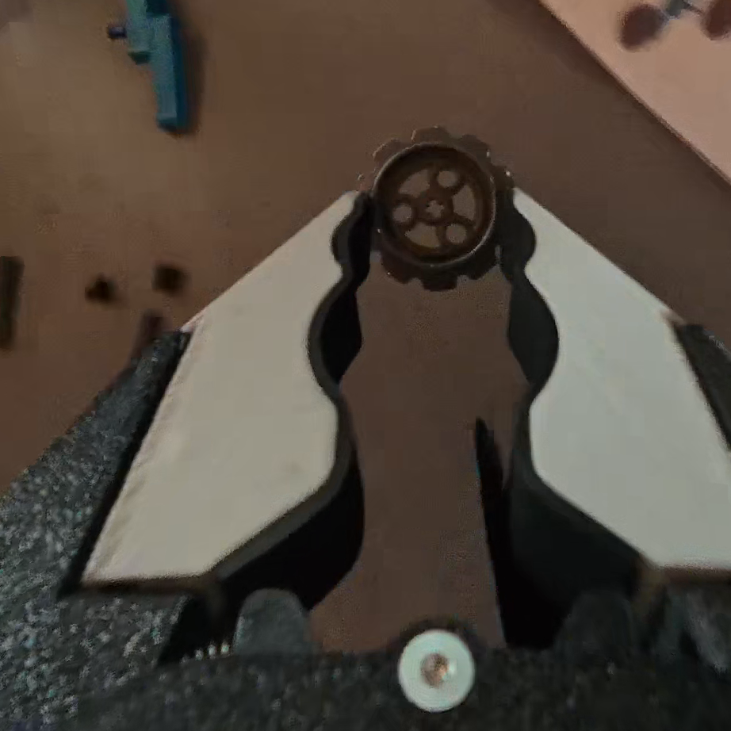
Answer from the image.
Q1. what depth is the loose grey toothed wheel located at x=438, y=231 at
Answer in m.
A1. ~0.150 meters.

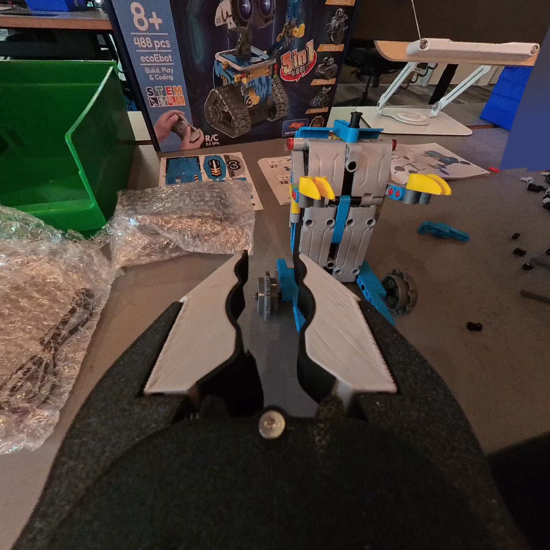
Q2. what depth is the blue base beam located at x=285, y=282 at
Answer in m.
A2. ~0.199 meters.

